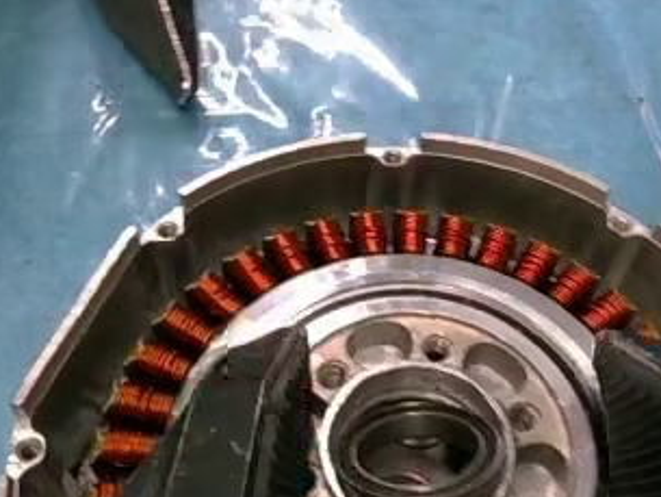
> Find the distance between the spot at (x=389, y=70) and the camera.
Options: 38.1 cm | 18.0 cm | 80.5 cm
18.0 cm
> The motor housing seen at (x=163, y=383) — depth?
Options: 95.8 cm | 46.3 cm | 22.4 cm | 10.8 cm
10.8 cm
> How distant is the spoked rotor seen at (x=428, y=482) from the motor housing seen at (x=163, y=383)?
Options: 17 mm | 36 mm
36 mm
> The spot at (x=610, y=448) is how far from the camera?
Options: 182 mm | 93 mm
93 mm
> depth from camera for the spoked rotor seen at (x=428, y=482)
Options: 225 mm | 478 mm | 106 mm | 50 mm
106 mm
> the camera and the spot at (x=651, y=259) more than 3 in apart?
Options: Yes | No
Yes
